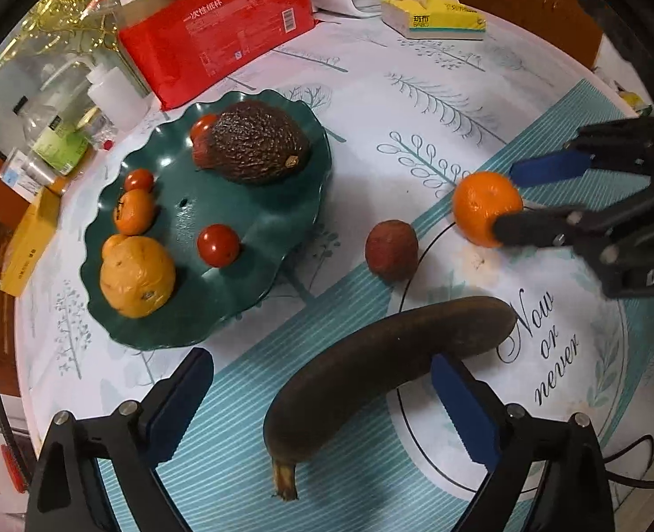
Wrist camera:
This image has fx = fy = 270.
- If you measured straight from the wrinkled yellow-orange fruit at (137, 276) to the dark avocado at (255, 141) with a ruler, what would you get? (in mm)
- About 106 mm
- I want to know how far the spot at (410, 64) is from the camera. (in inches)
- About 9 in
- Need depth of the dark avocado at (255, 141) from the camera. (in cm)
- About 15 cm
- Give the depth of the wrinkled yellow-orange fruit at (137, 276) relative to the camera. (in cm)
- About 13 cm
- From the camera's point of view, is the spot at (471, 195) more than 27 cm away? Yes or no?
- No
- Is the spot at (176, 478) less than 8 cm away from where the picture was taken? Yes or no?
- No
